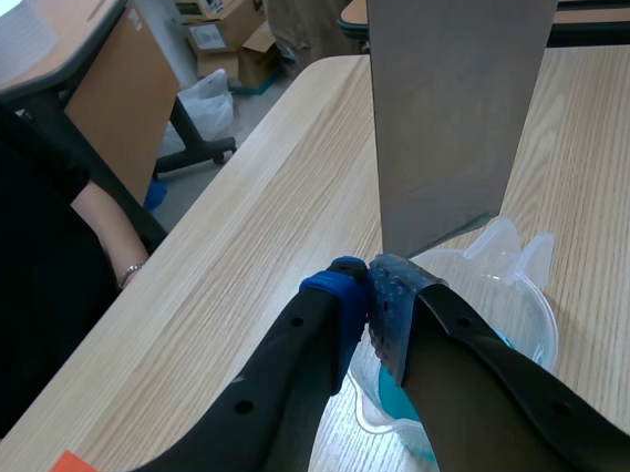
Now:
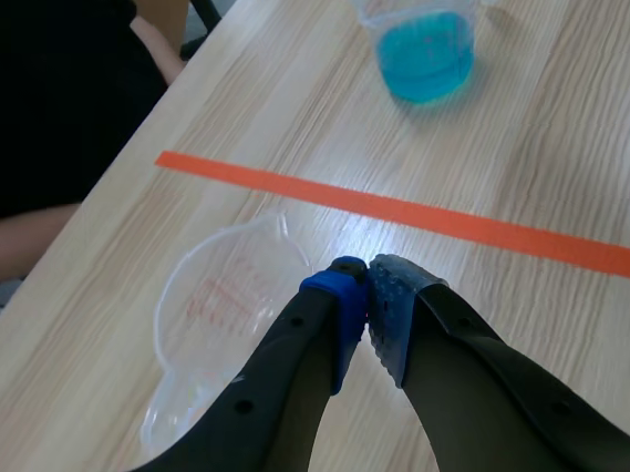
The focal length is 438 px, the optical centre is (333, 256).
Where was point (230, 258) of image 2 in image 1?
out of view
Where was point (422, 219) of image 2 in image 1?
out of view
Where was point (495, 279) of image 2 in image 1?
out of view
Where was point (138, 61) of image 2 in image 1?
[77, 246]
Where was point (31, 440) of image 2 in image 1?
out of view
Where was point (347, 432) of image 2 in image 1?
out of view
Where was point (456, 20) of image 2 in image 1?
hidden
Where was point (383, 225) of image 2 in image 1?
out of view
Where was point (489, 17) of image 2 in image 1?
hidden
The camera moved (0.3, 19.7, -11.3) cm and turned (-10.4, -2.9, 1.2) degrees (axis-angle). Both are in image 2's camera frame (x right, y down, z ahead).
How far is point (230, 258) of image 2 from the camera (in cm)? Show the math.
In image 1: out of view, so can't triangulate
Estimated depth: about 25.4 cm
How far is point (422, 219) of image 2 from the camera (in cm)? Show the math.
In image 1: out of view, so can't triangulate
Estimated depth: about 31.1 cm
